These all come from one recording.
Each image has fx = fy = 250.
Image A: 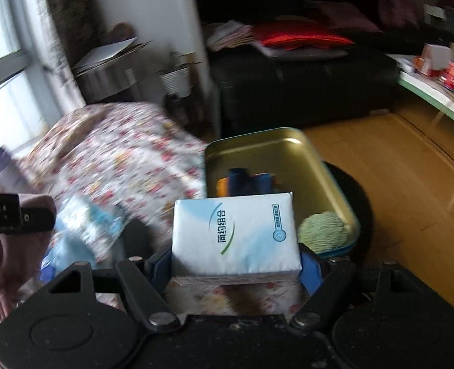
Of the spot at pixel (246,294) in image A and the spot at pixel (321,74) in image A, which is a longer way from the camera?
the spot at pixel (321,74) in image A
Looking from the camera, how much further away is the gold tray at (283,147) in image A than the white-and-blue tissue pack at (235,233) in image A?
about 13.9 inches
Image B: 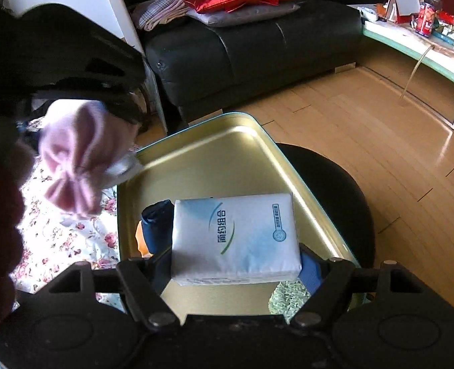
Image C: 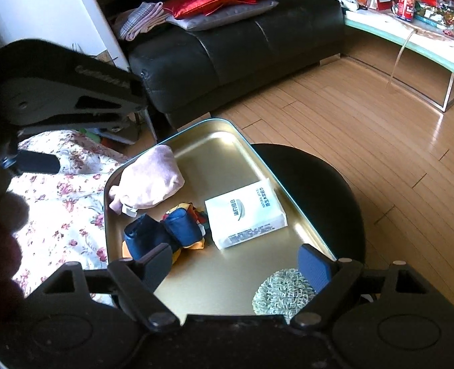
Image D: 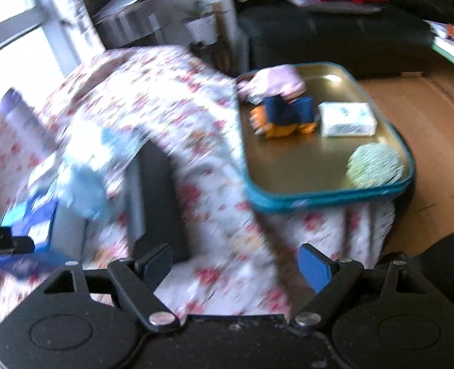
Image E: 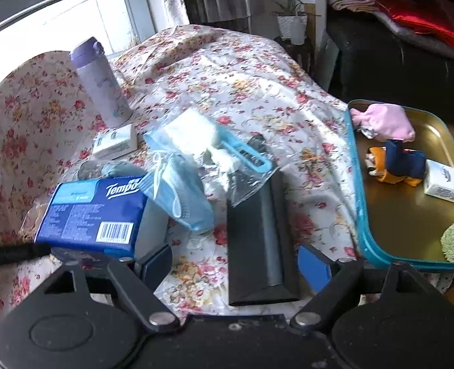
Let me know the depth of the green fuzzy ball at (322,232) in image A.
about 11.2 inches
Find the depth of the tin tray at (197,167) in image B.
about 12.7 inches
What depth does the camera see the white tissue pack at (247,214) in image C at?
about 9.2 inches
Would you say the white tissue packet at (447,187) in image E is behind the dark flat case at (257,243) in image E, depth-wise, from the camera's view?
yes
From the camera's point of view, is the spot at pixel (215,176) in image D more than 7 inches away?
yes
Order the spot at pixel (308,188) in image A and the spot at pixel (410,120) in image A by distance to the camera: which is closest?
the spot at pixel (308,188) in image A
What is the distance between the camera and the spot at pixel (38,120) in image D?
about 15.6 inches
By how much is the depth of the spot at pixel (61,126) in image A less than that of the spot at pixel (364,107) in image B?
6.0 inches
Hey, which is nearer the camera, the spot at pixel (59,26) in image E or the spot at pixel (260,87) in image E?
the spot at pixel (260,87) in image E
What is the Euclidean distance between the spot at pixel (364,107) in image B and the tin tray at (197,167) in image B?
about 33.4 inches
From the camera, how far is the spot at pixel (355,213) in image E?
about 10.3 inches
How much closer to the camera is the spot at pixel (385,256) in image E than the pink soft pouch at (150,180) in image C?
3.2 inches
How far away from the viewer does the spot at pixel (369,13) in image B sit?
about 33.4 inches
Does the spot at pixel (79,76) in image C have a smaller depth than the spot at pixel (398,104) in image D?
yes
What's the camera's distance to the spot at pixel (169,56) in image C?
about 29.9 inches
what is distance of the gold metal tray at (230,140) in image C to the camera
about 13.2 inches
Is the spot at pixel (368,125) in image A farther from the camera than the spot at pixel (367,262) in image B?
yes
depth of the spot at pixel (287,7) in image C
about 31.4 inches
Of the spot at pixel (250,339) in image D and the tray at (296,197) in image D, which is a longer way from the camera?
the tray at (296,197) in image D
